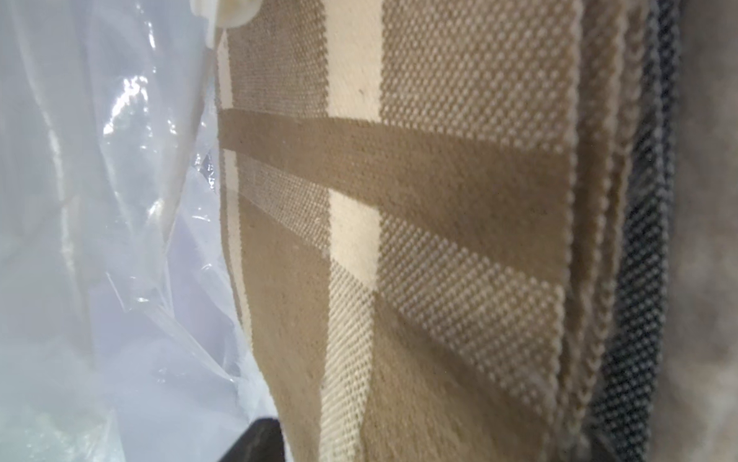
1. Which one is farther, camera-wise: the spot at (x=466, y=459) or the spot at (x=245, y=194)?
The spot at (x=245, y=194) is more distant.
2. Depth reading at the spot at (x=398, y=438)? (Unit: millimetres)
It's 117 millimetres away.
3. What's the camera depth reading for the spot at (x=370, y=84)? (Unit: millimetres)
111 millimetres from the camera.
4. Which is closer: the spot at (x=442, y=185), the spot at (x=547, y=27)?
The spot at (x=547, y=27) is closest.
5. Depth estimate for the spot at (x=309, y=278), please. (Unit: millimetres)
I'd estimate 162 millimetres.
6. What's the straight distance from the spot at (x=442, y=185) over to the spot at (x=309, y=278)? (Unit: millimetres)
approx 82 millimetres
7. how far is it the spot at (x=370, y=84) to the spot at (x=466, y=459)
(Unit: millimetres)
Looks like 89 millimetres.
